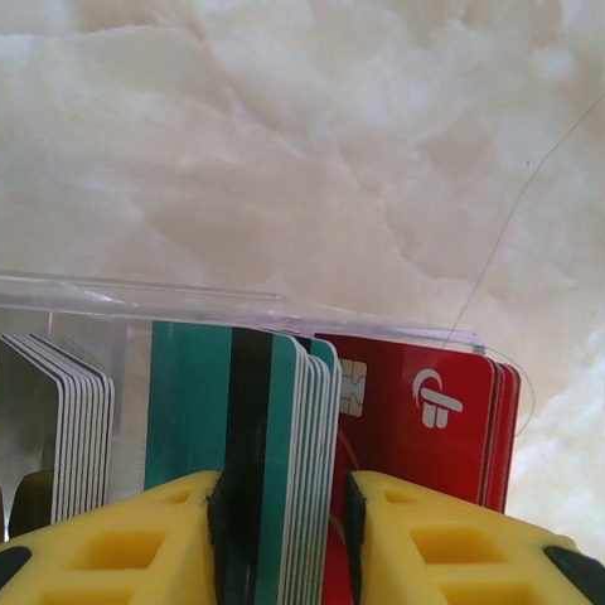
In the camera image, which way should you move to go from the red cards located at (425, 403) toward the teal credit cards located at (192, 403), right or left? left
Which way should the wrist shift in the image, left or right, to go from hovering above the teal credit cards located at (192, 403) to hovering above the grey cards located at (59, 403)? left
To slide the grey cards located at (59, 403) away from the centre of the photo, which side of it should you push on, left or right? right
